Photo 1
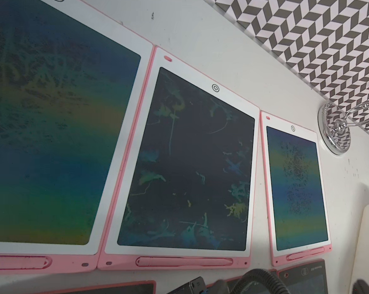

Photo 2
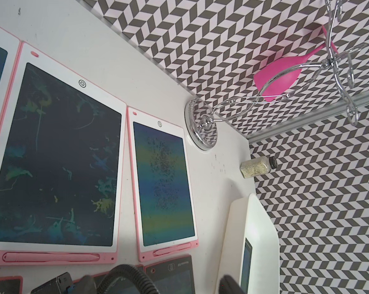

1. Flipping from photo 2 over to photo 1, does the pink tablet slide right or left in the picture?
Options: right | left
right
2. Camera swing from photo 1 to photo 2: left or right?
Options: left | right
right
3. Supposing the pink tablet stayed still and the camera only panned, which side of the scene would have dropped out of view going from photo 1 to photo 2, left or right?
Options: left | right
left
